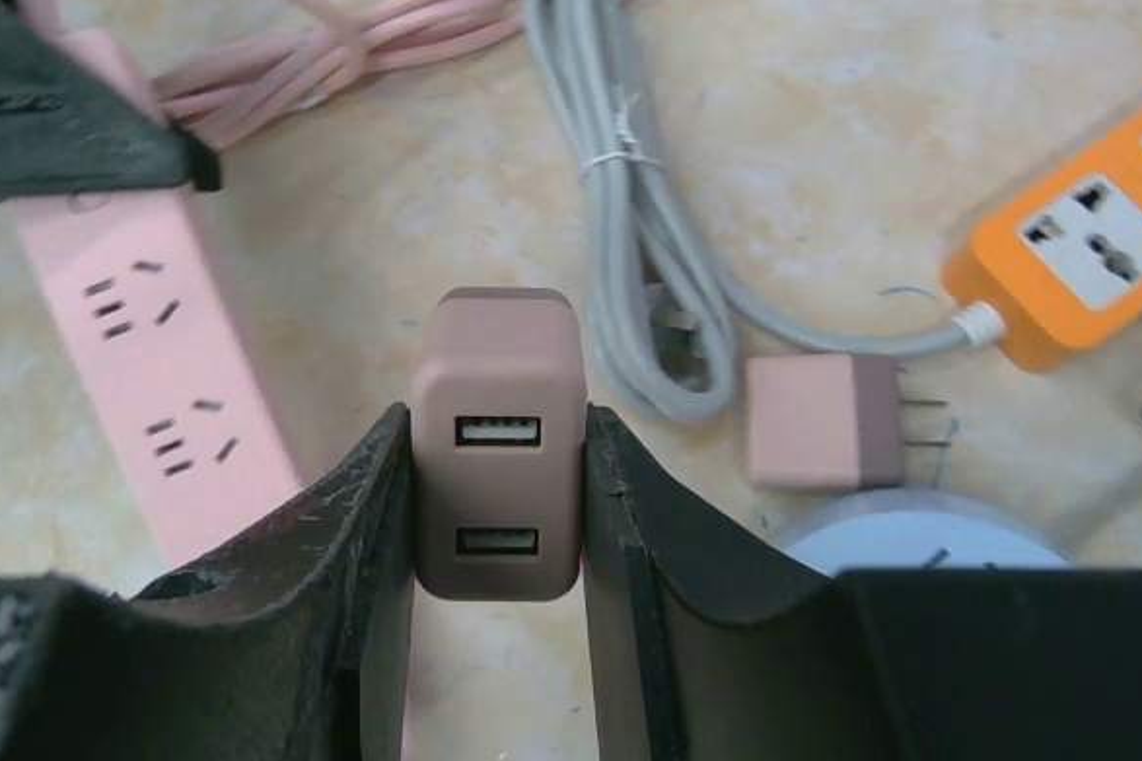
Which half of the picture (right or left) would you mask so that the round pale blue socket stays visible? left
Assuming x increases rightward, does the round pale blue socket have a smaller x-coordinate than the image's centre pixel? no
If the mauve usb plug were picked up and set down right beside the pink power strip, would it have moved mostly away from the camera or toward the camera? away from the camera
If some code reports x(the mauve usb plug) > x(the pink power strip) for this photo, which way across the image, right or left, does its x-axis run? right
If we cropped this photo down to only its right half, would the pink power strip still be in it? no
If someone denied that the mauve usb plug is farther from the camera than the pink power strip, would they be right or wrong? right
